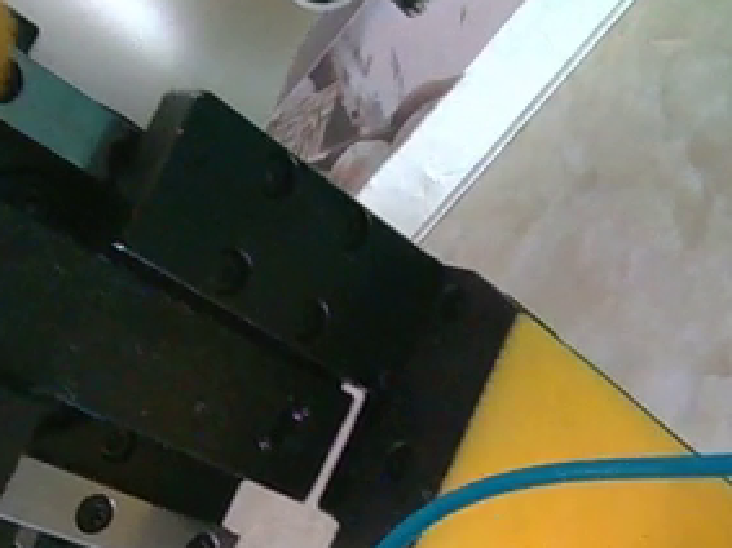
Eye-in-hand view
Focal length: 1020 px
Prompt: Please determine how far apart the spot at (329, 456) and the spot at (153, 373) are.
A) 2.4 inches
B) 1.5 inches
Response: B) 1.5 inches

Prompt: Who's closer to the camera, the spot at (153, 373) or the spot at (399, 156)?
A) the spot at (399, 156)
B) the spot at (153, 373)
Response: B) the spot at (153, 373)

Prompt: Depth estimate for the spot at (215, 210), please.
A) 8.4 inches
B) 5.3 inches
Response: B) 5.3 inches

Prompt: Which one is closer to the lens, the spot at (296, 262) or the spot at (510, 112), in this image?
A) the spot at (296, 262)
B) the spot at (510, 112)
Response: A) the spot at (296, 262)

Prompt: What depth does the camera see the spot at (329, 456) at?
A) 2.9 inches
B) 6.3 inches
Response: B) 6.3 inches

